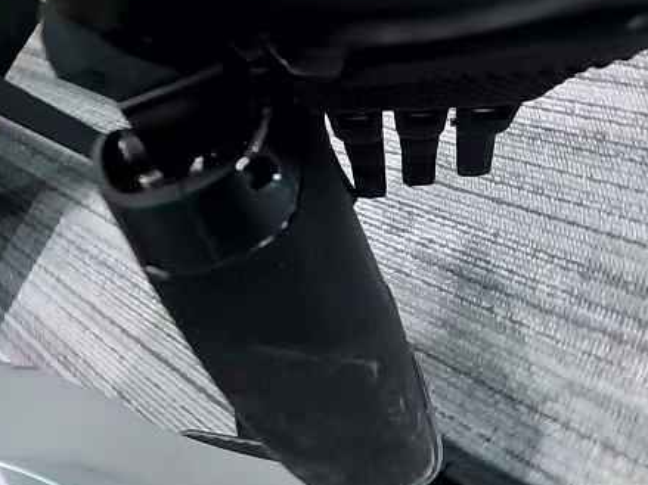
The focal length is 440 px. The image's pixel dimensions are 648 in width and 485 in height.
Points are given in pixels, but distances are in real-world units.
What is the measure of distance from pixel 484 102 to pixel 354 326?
4.3cm

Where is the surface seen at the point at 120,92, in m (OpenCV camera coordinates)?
(-0.027, -0.021, 0.063)

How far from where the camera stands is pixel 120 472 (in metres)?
0.121

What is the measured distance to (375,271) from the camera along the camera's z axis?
0.083 m

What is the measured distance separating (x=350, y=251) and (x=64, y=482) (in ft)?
0.281

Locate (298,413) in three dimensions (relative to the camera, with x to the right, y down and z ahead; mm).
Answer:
(-4, 31, 83)

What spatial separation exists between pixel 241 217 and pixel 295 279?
14 mm

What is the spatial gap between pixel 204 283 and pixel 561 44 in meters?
0.055

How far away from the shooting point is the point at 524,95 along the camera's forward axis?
0.214 feet

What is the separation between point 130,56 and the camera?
0.191 feet

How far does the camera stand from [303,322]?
72 mm

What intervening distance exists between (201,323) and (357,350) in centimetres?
2.7

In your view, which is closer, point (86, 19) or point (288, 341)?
point (86, 19)

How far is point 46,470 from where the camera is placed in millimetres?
106

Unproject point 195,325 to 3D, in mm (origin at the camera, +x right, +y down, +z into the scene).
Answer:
(-19, 12, 70)

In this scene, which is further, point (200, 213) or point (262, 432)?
point (262, 432)

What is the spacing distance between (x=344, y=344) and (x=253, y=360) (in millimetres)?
15

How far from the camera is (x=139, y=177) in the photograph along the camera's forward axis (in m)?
0.066

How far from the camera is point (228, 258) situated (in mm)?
62

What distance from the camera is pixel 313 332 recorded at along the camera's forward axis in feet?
0.241

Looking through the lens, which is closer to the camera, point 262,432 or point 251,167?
point 251,167
